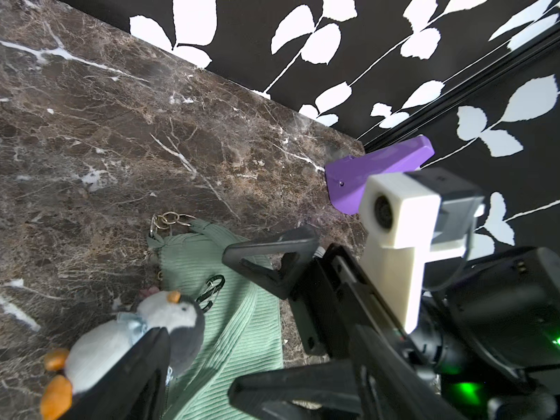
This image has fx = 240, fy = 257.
the surface at <282, 229> z-depth: 41.5 cm
Euclidean the surface at <282, 229>–the surface at <38, 29>: 41.3 cm
lens-to-surface at <39, 393> distance: 17.3 cm
